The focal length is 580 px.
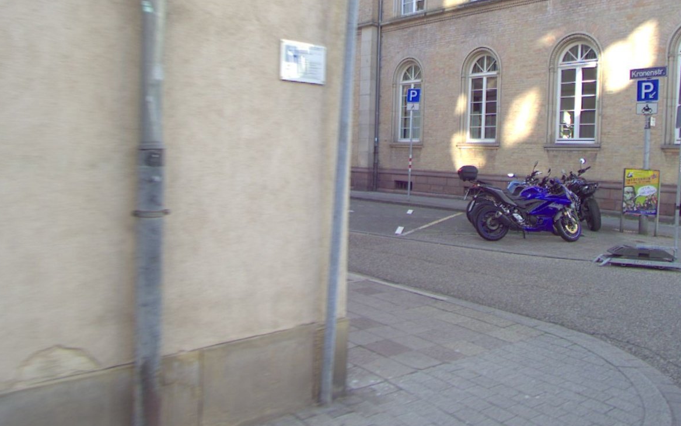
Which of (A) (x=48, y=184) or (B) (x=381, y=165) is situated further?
(B) (x=381, y=165)

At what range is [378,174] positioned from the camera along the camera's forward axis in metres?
20.6

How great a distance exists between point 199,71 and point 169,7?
323mm

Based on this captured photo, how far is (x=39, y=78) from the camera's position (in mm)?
2387

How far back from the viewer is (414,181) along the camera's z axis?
63.4 feet

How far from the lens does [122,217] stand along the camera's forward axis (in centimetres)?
264

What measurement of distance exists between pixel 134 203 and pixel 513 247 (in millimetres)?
8018

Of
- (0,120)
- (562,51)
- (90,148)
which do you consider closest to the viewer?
(0,120)

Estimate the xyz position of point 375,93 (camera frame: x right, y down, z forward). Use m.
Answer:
(1.26, -4.12, 20.44)

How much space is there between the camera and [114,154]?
2608 millimetres

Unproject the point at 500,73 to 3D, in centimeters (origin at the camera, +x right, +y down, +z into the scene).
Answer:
(467, -390, 1657)

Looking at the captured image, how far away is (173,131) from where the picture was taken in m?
2.77

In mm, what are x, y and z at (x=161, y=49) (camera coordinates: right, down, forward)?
(-822, -723, 2627)

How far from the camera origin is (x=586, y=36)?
581 inches

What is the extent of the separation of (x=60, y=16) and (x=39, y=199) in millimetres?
748

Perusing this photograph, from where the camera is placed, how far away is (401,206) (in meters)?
16.3

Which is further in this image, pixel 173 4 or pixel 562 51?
pixel 562 51

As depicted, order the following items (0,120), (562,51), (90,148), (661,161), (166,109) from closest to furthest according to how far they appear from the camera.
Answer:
(0,120) < (90,148) < (166,109) < (661,161) < (562,51)

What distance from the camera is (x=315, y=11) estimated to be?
3232 mm

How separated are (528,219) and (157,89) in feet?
28.9

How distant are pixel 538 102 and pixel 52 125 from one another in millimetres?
15051

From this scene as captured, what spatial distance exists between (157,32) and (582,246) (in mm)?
8787

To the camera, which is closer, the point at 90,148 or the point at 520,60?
the point at 90,148
